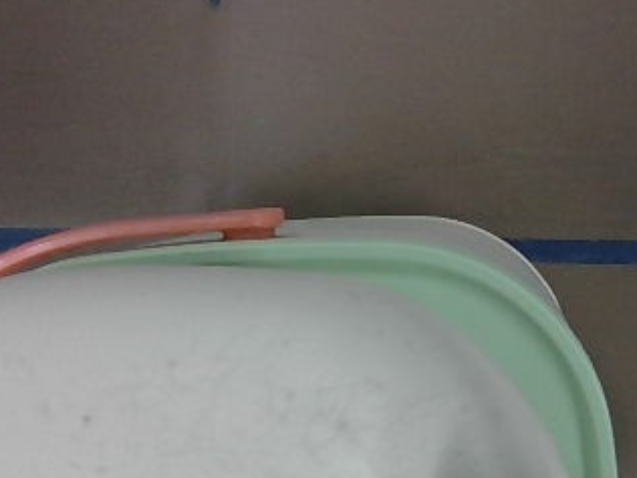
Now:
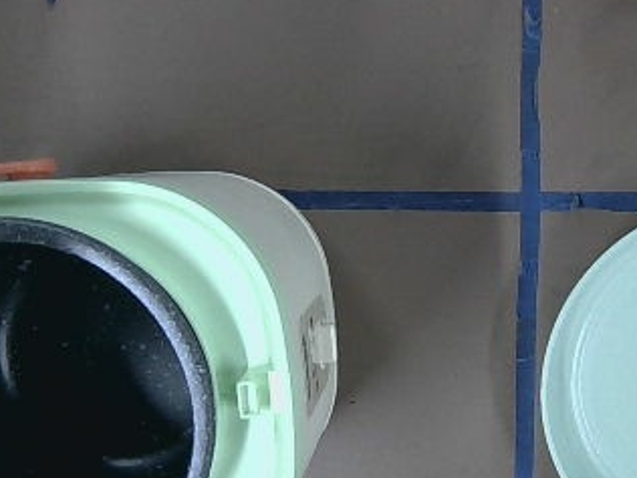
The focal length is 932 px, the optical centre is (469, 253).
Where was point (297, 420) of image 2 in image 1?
out of view
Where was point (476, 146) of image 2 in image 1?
out of view
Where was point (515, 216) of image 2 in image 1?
out of view
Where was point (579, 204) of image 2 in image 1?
out of view
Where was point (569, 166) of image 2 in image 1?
out of view
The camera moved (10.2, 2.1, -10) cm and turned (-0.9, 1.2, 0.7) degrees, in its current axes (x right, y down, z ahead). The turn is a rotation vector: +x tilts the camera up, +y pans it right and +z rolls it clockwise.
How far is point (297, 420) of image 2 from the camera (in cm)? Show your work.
Match in image 1: out of view, so can't triangulate
Depth: about 34.9 cm
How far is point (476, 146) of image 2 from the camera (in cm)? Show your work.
Match in image 1: out of view, so can't triangulate
Depth: about 48.7 cm
